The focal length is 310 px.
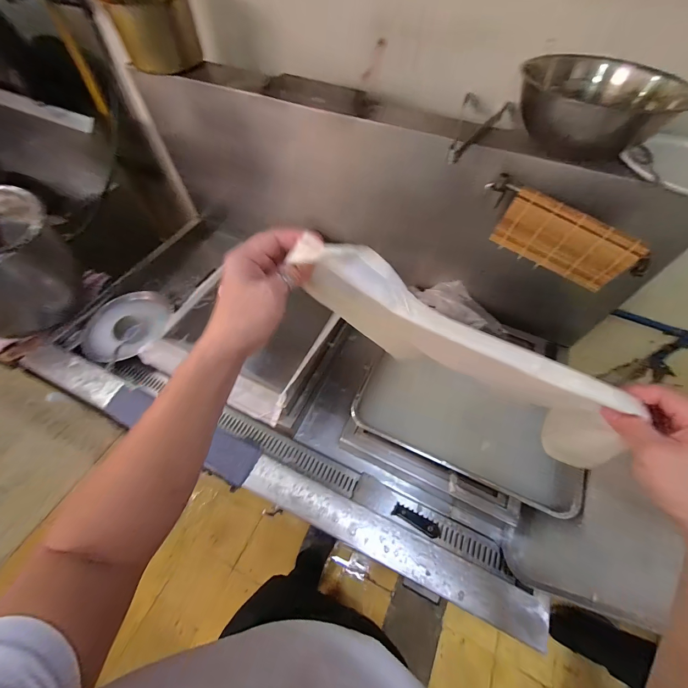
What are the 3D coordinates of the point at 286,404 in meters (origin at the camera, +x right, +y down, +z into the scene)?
(-0.139, 0.146, 0.744)

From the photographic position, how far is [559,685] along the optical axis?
1.197 m

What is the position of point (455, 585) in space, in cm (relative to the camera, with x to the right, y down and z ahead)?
(22.3, 48.1, 61.5)

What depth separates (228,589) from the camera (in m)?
1.247

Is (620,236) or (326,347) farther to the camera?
(326,347)

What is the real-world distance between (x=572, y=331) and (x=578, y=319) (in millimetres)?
40

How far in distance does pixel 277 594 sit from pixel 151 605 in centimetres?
50.2

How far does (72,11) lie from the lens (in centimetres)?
110.0

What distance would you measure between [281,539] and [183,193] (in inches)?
58.51

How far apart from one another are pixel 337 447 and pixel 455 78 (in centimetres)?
122.6

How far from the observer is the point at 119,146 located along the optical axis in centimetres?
129.0

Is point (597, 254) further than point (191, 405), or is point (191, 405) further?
point (597, 254)

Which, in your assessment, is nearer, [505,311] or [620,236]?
[620,236]

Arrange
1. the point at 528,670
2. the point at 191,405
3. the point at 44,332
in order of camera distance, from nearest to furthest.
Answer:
the point at 191,405 < the point at 44,332 < the point at 528,670

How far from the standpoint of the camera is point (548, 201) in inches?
23.54

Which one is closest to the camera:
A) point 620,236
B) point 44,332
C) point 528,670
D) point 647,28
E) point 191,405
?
point 191,405

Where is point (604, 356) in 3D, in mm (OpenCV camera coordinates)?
(1045, 50, 1242)

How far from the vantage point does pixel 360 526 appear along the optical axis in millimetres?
658

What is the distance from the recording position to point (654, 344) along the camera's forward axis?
1.060 metres

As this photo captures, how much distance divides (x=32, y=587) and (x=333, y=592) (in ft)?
4.383

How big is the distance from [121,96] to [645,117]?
68.39 inches

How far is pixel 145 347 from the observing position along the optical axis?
2.886ft

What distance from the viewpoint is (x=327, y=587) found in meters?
1.274
